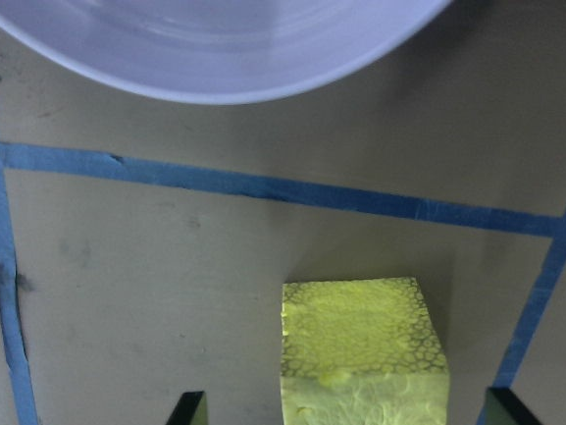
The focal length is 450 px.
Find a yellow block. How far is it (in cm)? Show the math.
Location: (364, 375)
Endpoints: (282, 374), (448, 374)
Size in pixels = 448 − 282 = 166 px
Actual size ≈ 5.6 cm
Distance from the camera = focal length × actual size ÷ size in pixels = 450 × 5.6 ÷ 166 = 15.2 cm
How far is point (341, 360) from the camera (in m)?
0.158
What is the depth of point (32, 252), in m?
0.197
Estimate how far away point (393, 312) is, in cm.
18.1
